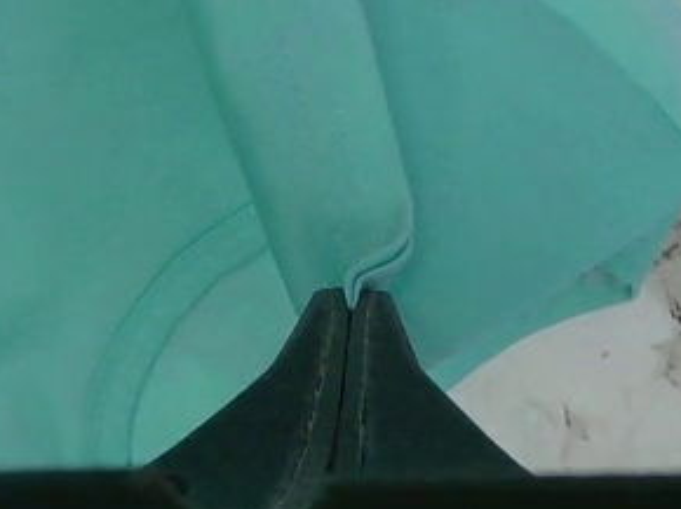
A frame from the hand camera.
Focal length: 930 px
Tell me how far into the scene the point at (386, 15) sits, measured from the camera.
about 10.0 in
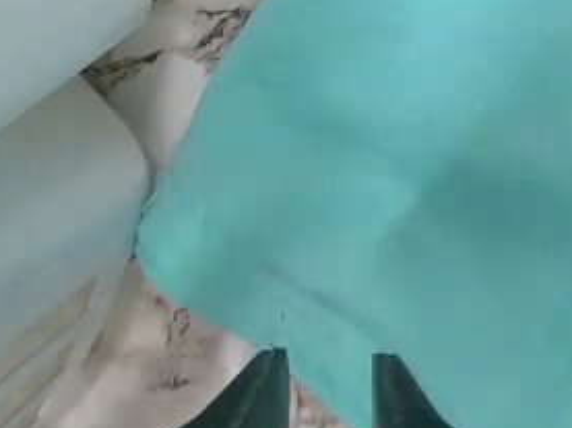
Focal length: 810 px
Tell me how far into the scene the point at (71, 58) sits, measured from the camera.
about 6.0 in
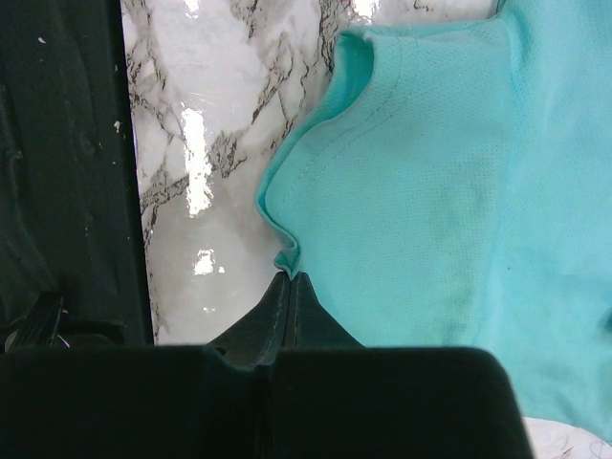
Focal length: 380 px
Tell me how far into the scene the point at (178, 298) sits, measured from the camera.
about 7.1 in
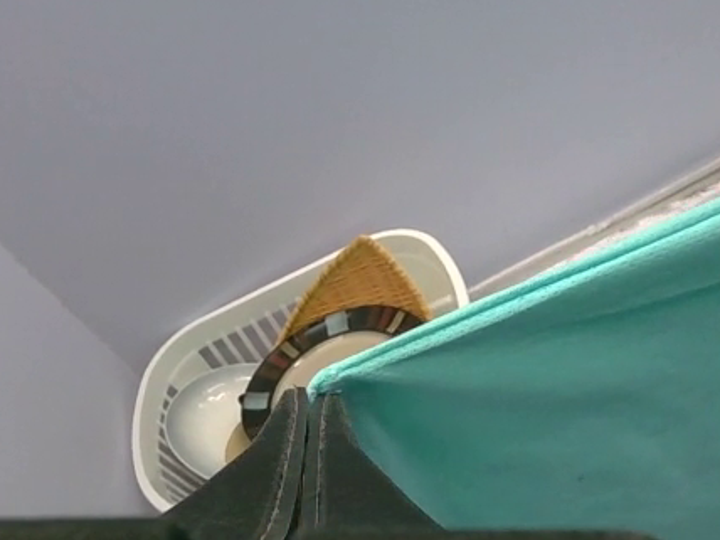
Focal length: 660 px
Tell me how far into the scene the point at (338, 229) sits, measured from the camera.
about 32.5 in
